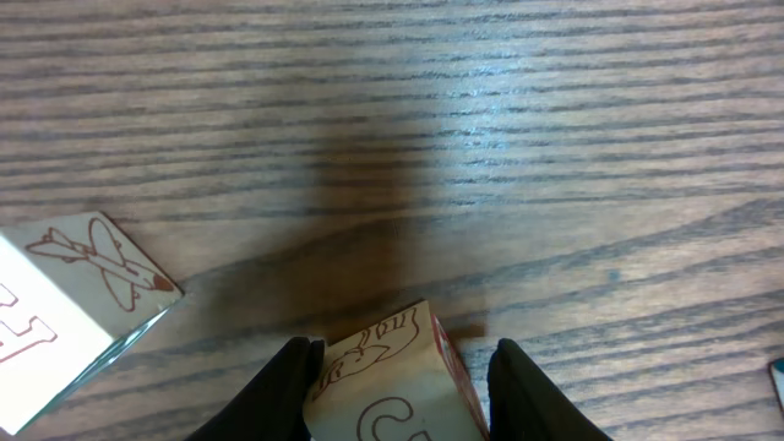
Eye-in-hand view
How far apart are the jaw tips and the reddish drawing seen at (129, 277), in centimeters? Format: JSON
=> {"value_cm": 6.4}
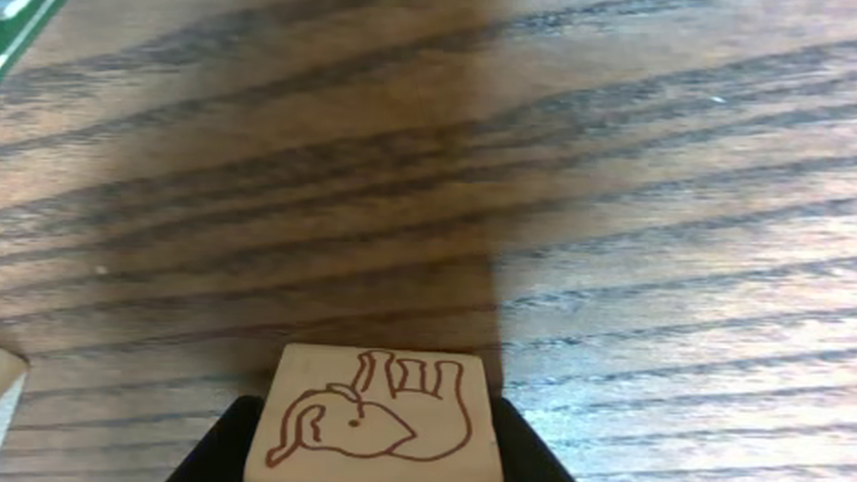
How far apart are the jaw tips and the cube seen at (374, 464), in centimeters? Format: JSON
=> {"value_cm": 2.4}
